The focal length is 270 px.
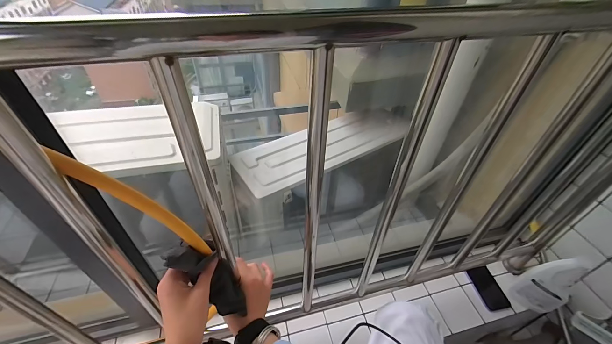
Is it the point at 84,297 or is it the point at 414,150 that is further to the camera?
the point at 84,297

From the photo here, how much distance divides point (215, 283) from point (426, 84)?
1.260 ft

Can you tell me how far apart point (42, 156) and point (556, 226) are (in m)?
1.066

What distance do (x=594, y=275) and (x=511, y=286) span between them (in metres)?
0.223

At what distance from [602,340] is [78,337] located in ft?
3.889

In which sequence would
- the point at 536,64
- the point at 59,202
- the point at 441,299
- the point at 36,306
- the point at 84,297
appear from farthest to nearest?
the point at 441,299, the point at 84,297, the point at 36,306, the point at 536,64, the point at 59,202

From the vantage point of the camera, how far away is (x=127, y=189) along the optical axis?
315mm

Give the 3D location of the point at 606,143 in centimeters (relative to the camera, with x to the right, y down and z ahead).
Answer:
(68.4, -6.5, 62.4)

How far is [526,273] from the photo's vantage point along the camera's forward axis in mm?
798

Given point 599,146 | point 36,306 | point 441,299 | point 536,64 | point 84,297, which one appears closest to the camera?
point 536,64

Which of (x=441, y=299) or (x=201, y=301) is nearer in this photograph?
(x=201, y=301)

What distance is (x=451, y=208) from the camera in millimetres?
496

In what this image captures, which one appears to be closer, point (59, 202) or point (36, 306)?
point (59, 202)

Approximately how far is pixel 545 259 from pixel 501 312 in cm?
23.3

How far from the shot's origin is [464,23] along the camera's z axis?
0.835 feet

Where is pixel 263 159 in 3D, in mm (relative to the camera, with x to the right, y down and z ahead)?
(-163, -47, 1045)

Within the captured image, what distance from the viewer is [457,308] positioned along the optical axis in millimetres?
814

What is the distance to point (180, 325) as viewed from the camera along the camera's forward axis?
33.8 centimetres

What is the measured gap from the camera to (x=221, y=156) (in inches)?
31.94

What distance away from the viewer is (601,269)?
756 millimetres

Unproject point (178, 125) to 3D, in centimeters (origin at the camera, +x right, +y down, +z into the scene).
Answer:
(-11.4, -4.2, 24.5)

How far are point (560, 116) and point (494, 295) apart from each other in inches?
24.71

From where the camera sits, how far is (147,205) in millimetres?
332
